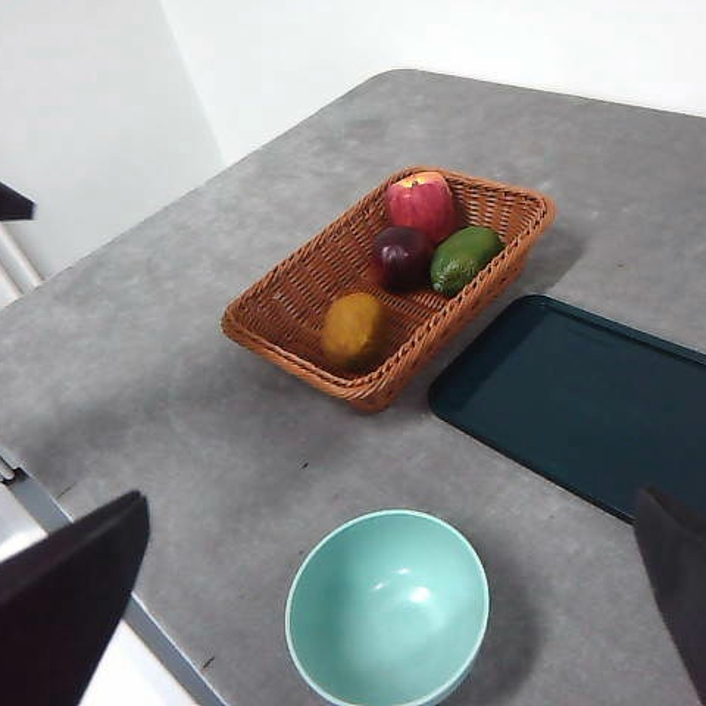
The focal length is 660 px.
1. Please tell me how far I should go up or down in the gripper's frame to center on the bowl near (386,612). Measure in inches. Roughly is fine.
9 down
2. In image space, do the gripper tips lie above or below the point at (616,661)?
above
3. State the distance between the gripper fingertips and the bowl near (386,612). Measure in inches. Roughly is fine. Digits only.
13
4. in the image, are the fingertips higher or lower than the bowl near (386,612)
higher
